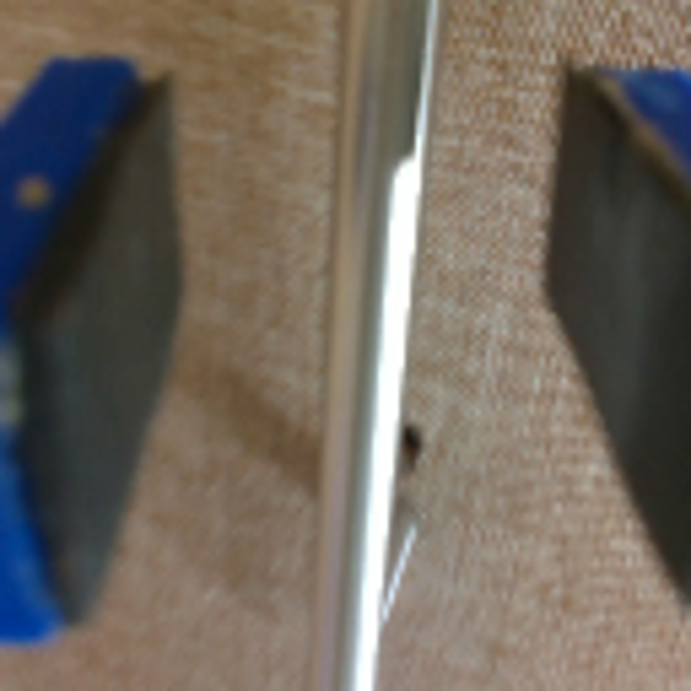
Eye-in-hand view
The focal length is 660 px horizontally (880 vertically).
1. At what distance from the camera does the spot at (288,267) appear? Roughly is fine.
31 centimeters.
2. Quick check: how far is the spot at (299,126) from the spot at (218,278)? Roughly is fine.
7 centimeters.
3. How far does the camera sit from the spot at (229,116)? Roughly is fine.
29 centimeters.
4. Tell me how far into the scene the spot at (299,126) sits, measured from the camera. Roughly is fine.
29 centimeters.
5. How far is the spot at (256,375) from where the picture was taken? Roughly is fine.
33 centimeters.
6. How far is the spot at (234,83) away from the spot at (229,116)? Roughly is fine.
1 centimeter.
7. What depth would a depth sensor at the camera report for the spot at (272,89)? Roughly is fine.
29 centimeters.
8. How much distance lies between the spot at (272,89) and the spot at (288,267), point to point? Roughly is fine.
6 centimeters.
